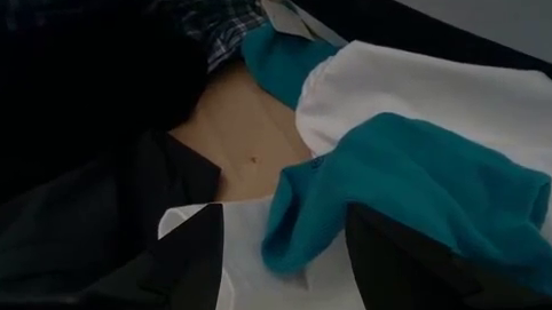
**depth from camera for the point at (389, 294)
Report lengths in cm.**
8.1cm.

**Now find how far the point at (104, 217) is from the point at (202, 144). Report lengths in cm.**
The distance is about 10.6cm.

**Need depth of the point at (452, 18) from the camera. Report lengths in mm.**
Close to 177mm.

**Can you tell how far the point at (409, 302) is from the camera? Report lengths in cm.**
Its depth is about 7.3cm.

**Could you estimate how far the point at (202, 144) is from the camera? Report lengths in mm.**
Estimated at 278mm.

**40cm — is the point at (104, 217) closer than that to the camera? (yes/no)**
Yes.

